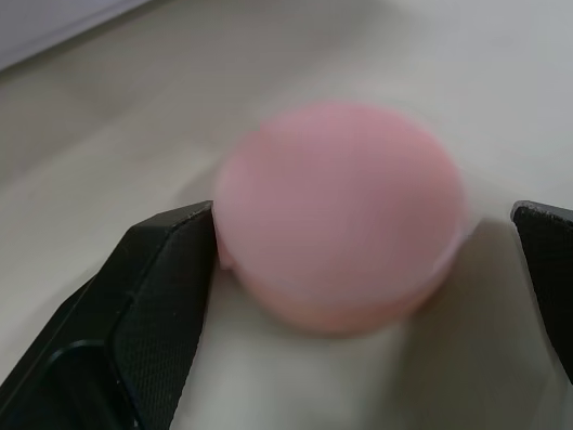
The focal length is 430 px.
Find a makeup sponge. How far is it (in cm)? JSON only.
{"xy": [340, 207], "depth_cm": 8.8}
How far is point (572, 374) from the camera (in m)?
0.078
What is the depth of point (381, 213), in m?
0.088
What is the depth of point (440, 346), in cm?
8.6
